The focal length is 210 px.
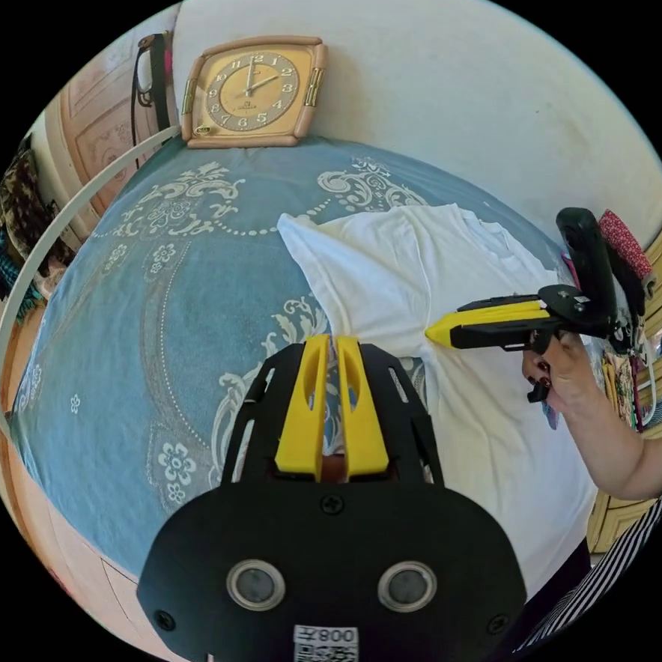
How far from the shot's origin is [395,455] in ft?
0.198

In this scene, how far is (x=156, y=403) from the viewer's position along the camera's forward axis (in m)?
0.151

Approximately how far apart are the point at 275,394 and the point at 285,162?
0.485 metres

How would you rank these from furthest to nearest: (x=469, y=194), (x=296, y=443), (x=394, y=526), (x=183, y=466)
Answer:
(x=469, y=194), (x=183, y=466), (x=296, y=443), (x=394, y=526)

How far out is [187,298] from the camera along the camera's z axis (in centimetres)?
20.3

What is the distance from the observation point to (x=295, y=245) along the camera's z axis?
254 millimetres

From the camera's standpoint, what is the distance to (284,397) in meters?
0.082

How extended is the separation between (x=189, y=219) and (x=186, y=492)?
352 millimetres

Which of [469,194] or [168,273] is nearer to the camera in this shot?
[168,273]

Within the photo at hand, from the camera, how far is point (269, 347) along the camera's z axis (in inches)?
7.62

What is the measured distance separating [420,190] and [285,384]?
0.511 m

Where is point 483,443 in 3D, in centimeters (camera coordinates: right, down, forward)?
(17.1, 12.3, 17.5)

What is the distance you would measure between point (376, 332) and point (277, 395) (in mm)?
162

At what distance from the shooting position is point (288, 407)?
7.8cm

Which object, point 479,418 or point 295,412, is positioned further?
point 479,418

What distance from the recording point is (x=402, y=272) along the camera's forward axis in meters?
0.254

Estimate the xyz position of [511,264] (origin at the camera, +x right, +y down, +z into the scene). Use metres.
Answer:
(0.376, -0.146, 0.330)
